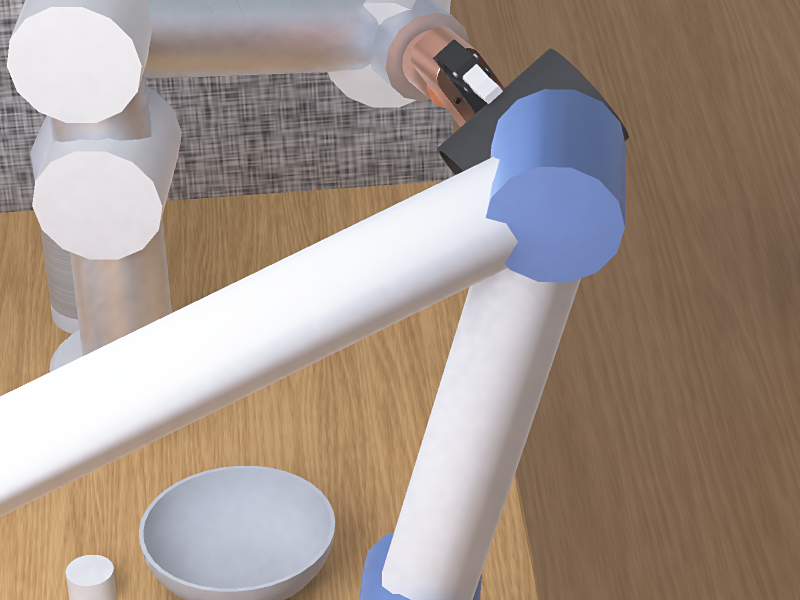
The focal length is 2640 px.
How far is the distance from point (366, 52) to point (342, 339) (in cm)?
60.0

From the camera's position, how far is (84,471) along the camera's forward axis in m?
1.372

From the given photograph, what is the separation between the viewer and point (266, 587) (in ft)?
5.644

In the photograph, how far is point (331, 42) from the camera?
191.2 centimetres

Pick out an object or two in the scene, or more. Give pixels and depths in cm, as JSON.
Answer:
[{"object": "cap", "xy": [91, 578], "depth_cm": 176.4}]

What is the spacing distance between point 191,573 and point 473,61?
398mm

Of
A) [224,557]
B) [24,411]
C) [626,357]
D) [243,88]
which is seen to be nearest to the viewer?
[24,411]

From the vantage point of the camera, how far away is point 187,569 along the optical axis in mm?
1796

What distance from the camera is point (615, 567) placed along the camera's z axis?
2.917 meters

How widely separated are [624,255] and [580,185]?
2.074 meters

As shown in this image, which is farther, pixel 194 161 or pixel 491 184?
pixel 194 161

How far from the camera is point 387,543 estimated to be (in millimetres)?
1599

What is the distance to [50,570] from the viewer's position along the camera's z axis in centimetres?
180.8

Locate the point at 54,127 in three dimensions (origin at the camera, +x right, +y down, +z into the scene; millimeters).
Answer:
(-238, -119, 1819)

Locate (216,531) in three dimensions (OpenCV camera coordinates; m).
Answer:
(-0.127, 0.160, 1.823)

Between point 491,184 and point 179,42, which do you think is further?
point 179,42

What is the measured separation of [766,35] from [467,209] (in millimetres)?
2586

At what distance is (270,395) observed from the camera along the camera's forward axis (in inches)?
77.36
